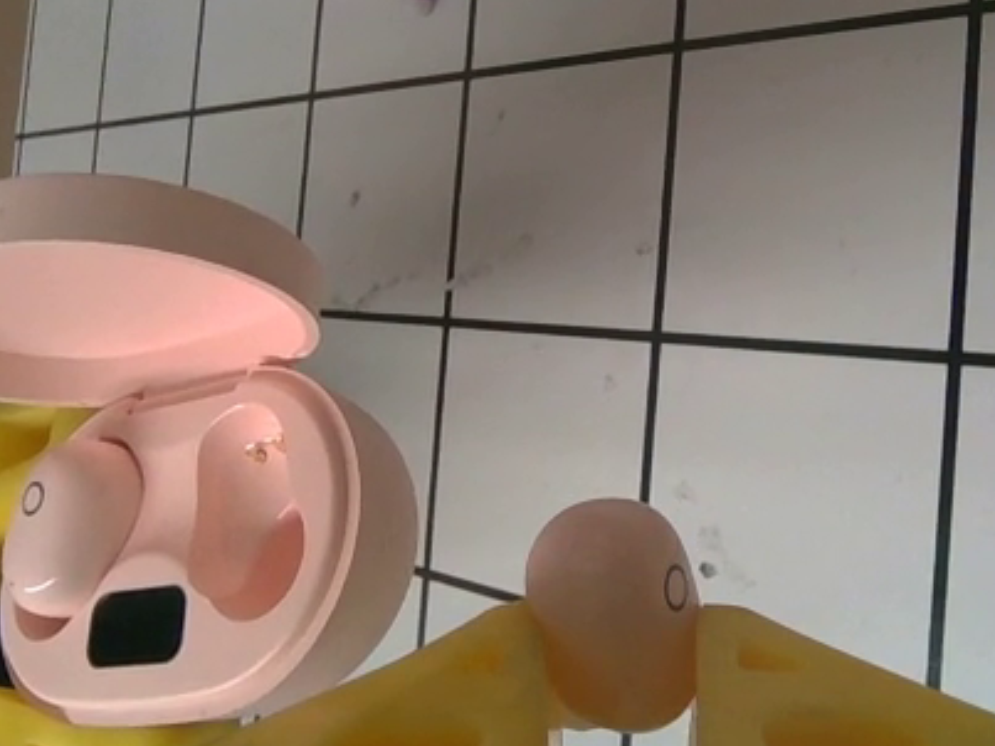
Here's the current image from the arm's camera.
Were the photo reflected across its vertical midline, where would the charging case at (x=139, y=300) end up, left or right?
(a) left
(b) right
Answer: b
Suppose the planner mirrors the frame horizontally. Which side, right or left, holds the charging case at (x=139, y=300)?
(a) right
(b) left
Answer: a
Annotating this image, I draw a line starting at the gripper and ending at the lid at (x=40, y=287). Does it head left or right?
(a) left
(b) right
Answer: a
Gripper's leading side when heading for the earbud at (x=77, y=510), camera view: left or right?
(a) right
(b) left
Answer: b
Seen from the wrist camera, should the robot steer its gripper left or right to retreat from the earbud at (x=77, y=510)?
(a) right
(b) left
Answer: a
